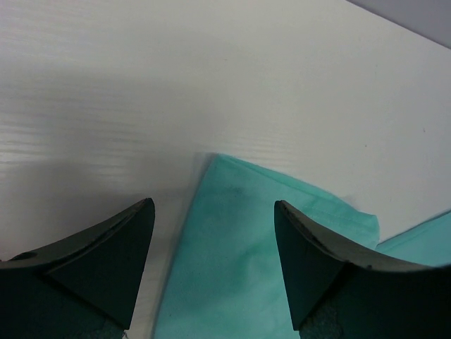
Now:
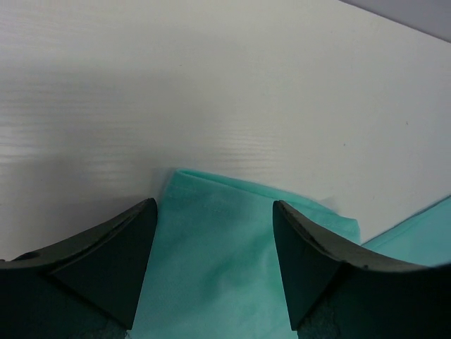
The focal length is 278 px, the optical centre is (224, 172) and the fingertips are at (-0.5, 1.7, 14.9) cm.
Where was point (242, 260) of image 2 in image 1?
[270, 245]
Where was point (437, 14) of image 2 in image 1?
out of view
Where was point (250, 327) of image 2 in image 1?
[273, 313]
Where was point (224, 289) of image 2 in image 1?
[252, 273]
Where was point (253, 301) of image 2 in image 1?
[277, 287]
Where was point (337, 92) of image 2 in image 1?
[357, 96]
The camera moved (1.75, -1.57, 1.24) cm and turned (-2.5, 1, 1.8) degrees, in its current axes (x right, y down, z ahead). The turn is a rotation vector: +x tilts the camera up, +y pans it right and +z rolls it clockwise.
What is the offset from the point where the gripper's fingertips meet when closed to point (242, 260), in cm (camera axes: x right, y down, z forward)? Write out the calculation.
Match in image 1: (270, 245)
Lens distortion: small
Without the rotation = (270, 245) rotated by (2.5, -1, -1.8) degrees = (267, 231)
Disparity in y = 231 - 260 = -29 px
Pixels from centre = 231 - 172 = 59 px
Depth = (focal length * move down - pixels from centre * move ahead) / disparity = (278 * (-1.57) - 59 * 1.24) / (-29) = (-436.46 - 73.16) / (-29) = -509.62 / (-29) = 17.6 cm
Right of the camera = (x - centre x) * depth / focal length = (242 - 224) * 17.6 / 278 = 1.1 cm
Down from the camera = (y - centre y) * depth / focal length = (260 - 172) * 17.6 / 278 = 5.6 cm
Offset = (right, down, depth) - fingertips = (1.1, 5.6, 17.6) - (-0.5, 1.7, 14.9) = (1.6, 3.9, 2.7) cm
Between the fingers? no
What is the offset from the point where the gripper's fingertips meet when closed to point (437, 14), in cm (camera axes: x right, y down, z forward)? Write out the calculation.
Match in image 1: out of view, so can't triangulate
Depth ≈ 24.5 cm
Right of the camera ≈ 19.0 cm
Down from the camera ≈ -14.1 cm
Offset = (right, down, depth) - fingertips = (19.0, -14.1, 24.5) - (-0.5, 1.7, 14.9) = (19.5, -15.8, 9.6) cm
Between the fingers? no
